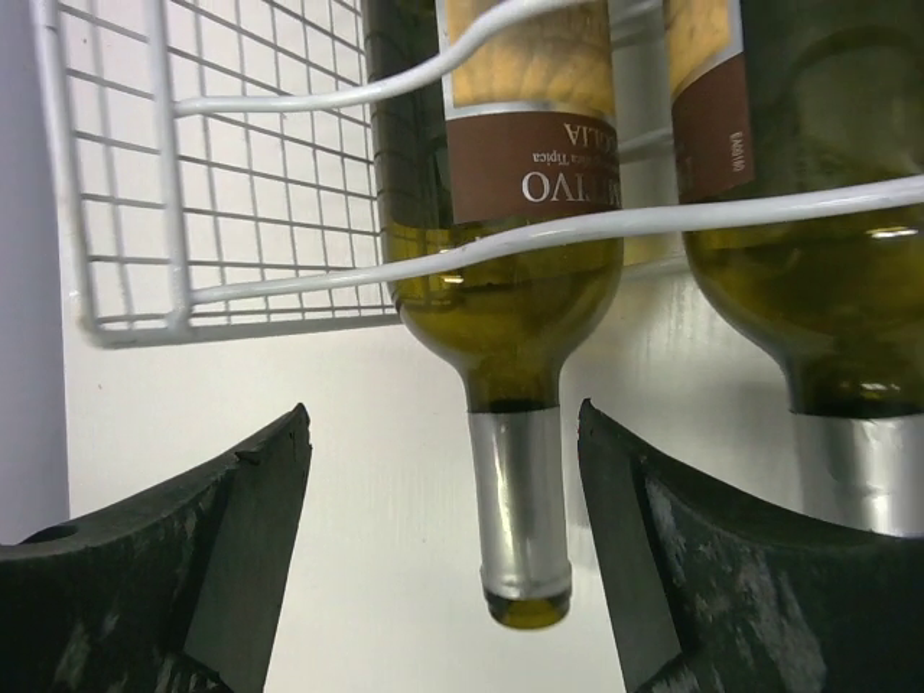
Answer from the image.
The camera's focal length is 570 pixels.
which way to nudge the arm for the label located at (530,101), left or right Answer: right
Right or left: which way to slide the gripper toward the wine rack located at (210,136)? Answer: left
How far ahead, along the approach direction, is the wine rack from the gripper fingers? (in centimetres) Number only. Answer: 20.6
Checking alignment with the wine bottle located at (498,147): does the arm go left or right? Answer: right
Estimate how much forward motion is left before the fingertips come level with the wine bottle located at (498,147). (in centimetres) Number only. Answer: 4.5
